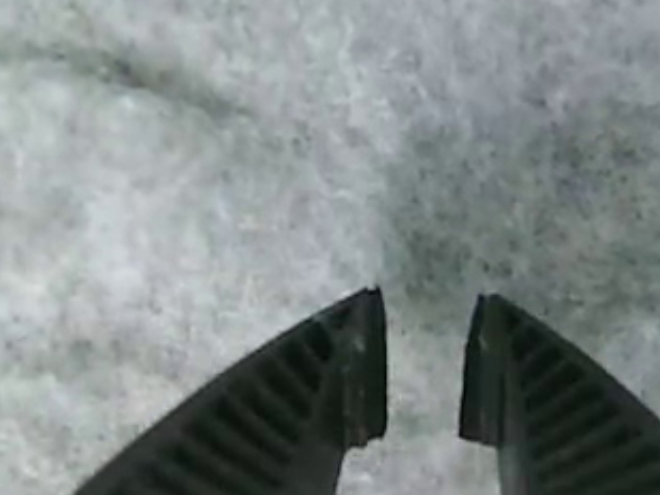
> What's the camera's distance to the spot at pixel column 110, row 408? A rough figure will do. Use a full sentence.
Relative to the camera, the spot at pixel column 110, row 408 sits at a depth of 0.14 meters.
> Is the spot at pixel column 357, row 188 less than 0.2 meters out from the lens? (yes/no)
Yes.
> How far is the spot at pixel column 413, row 284 from where the picture was taken? A rough figure will do. Use a full sentence.
The spot at pixel column 413, row 284 has a depth from the camera of 0.13 meters.
> Is the spot at pixel column 240, row 210 more distant from the camera than 0.23 meters? (yes/no)
No.
> Give me the depth of the spot at pixel column 169, row 355. A rough figure will do. Use a full sentence.
Relative to the camera, the spot at pixel column 169, row 355 sits at a depth of 0.14 meters.
> What's the distance to the spot at pixel column 611, row 291 from the camera position? A rough figure will do. Use a full sentence.
From where the picture was taken, the spot at pixel column 611, row 291 is about 0.13 meters away.
> What's the z-distance of the spot at pixel column 154, row 457 from the camera? A rough figure will do. Use a full sentence.
The camera is separated from the spot at pixel column 154, row 457 by 0.10 meters.
